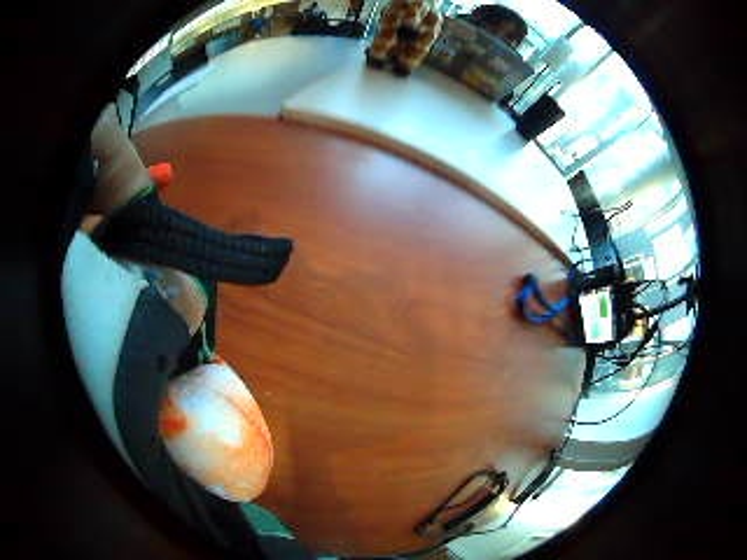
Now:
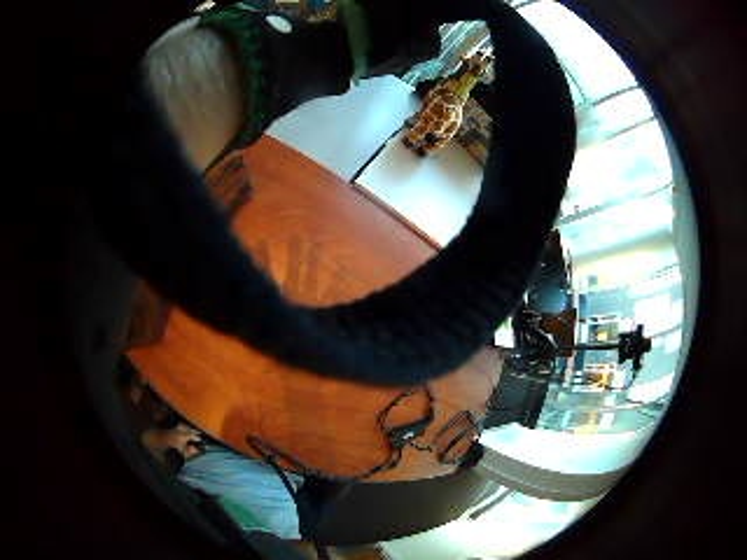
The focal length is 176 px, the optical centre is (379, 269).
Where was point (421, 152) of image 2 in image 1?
[398, 69]
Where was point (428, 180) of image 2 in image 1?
[421, 98]
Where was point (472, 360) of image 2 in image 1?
[558, 378]
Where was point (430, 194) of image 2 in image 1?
[433, 113]
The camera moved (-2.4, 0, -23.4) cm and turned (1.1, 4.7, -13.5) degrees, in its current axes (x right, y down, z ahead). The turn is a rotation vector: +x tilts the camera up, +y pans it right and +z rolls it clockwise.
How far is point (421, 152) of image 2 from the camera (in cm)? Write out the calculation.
Match in image 1: (398, 69)
Lens distortion: too large to triangulate
Depth by eye ≈ 45.3 cm
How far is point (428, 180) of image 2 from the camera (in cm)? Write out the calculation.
Match in image 1: (421, 98)
Lens distortion: too large to triangulate
Depth by eye ≈ 44.7 cm
